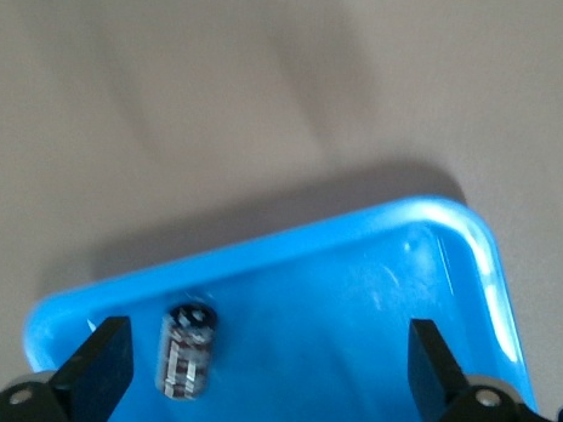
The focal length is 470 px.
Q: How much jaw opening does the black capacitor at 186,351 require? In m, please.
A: ~0.027 m
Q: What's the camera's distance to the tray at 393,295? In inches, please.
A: ~10.5 in
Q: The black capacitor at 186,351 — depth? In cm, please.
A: ~25.3 cm
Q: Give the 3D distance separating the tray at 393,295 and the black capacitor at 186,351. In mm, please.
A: ~118 mm
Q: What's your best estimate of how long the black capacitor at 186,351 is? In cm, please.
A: ~5.2 cm
